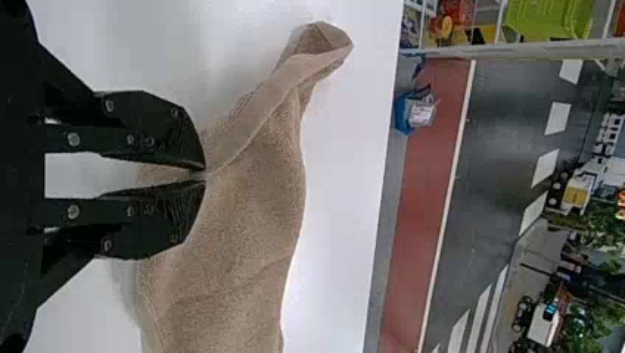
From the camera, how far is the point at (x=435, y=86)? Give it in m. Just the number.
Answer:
2.210
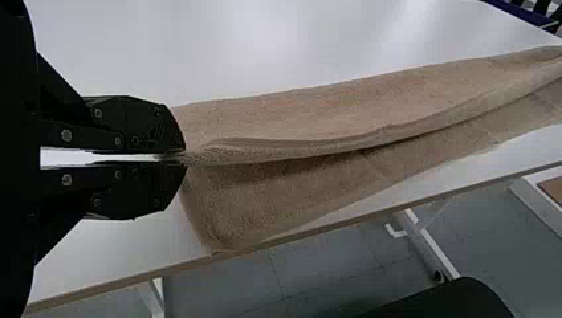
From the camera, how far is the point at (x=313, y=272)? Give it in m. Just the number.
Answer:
1.027
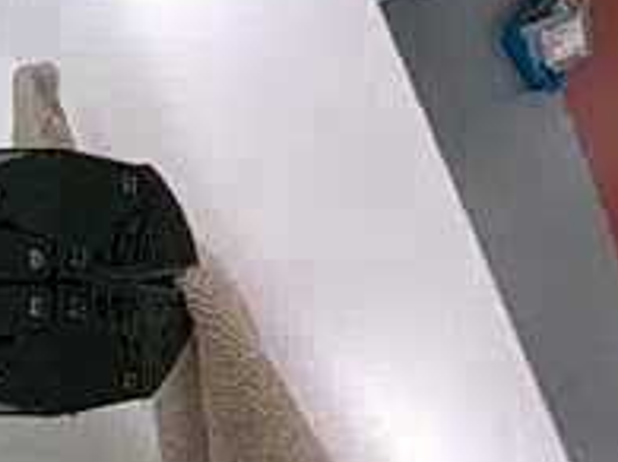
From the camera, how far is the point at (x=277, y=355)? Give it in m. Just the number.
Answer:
0.437
